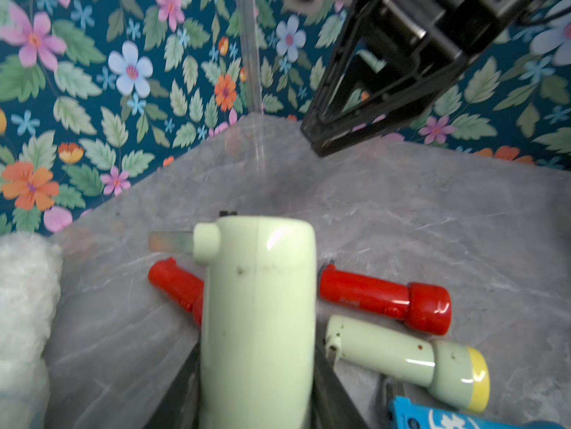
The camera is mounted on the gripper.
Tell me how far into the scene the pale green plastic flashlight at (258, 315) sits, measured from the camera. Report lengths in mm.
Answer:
Roughly 67 millimetres from the viewpoint.
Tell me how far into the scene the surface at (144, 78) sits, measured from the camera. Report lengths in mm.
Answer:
Roughly 473 millimetres from the viewpoint.
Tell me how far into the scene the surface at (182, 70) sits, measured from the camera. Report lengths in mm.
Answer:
Roughly 539 millimetres from the viewpoint.
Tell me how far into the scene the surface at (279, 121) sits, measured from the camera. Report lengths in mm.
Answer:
Roughly 726 millimetres from the viewpoint.
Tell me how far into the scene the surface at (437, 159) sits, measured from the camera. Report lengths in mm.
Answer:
Roughly 526 millimetres from the viewpoint.
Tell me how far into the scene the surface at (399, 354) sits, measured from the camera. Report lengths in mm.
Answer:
Roughly 219 millimetres from the viewpoint.
